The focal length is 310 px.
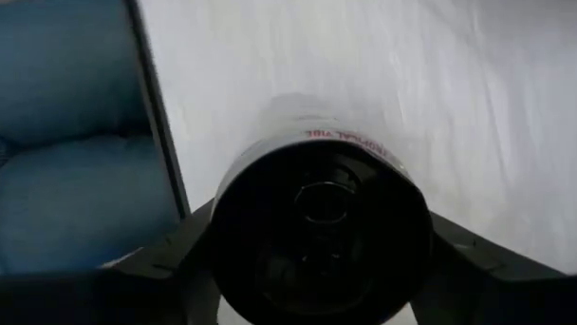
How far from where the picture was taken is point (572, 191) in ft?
0.67

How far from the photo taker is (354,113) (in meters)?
0.23

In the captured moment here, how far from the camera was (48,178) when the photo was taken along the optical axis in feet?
1.17

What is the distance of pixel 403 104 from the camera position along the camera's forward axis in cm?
22.2

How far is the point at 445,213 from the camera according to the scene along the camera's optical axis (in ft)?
0.74

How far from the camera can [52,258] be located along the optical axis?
35.2 cm

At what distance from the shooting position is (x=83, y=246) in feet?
1.16

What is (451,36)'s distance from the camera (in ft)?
0.68

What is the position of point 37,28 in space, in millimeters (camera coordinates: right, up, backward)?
(-289, 155, -348)

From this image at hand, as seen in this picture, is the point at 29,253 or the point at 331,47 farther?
the point at 29,253

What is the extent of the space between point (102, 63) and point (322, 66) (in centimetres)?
26.8

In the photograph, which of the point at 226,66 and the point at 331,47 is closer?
the point at 331,47

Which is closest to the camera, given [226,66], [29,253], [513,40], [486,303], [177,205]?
[486,303]

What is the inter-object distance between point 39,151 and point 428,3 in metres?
0.45

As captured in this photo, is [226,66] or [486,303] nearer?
[486,303]

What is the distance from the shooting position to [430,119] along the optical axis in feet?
0.72

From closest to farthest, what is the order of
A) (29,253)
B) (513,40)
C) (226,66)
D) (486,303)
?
(486,303)
(513,40)
(226,66)
(29,253)

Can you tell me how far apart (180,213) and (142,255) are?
232 millimetres

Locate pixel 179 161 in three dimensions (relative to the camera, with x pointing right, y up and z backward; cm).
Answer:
(-9.7, 0.1, -27.4)

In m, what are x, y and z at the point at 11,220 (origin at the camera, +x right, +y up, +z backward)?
(-0.321, -0.067, -0.351)

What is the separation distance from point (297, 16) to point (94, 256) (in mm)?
345

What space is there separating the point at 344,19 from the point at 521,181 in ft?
0.55

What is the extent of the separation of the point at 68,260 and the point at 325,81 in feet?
1.17
